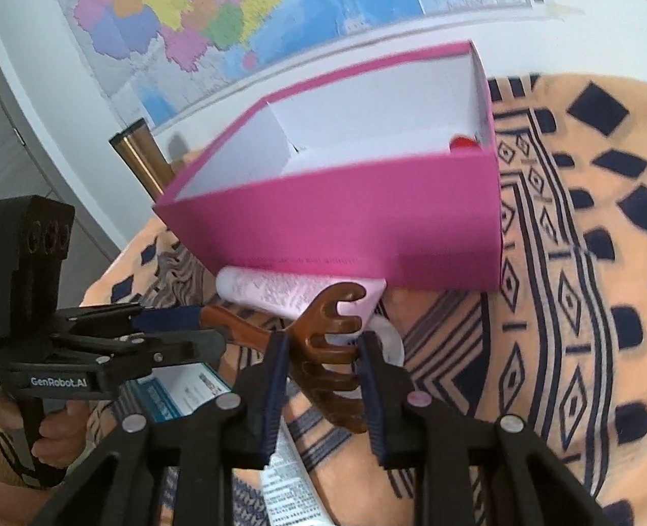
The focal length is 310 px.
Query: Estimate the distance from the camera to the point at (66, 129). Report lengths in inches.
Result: Around 32.8 in.
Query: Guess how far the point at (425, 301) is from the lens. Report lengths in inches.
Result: Around 8.1 in.
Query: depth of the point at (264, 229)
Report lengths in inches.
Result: Around 8.8 in.
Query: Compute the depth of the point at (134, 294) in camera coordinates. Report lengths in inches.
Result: Around 15.3 in.
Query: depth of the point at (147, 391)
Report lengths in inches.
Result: Around 8.7 in.
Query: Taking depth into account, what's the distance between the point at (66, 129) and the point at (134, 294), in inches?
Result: Around 40.5 in.
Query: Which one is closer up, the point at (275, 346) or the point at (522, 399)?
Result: The point at (275, 346).
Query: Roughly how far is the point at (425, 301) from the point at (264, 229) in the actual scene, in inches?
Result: Around 4.9 in.
